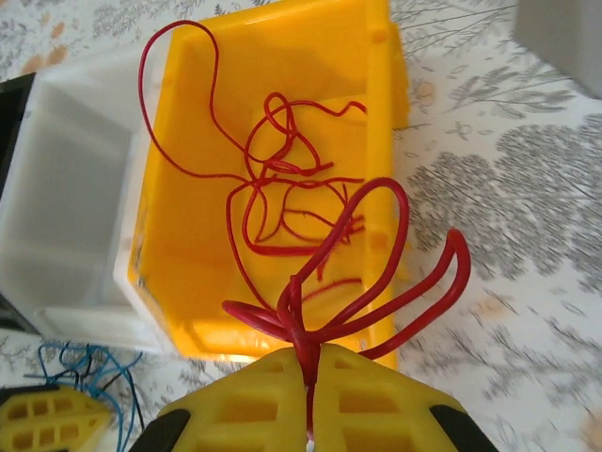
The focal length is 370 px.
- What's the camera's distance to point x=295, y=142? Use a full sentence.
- Point x=295, y=142 lies at roughly 24.3cm from the camera.
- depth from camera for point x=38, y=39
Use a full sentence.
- In camera coordinates, point x=38, y=39 has a depth of 42.0cm.
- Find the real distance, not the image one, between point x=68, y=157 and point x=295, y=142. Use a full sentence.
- Measured point to point, point x=68, y=157 and point x=295, y=142 are 16.3cm apart.
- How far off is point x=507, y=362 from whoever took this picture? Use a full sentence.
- The depth of point x=507, y=362 is 17.4cm.
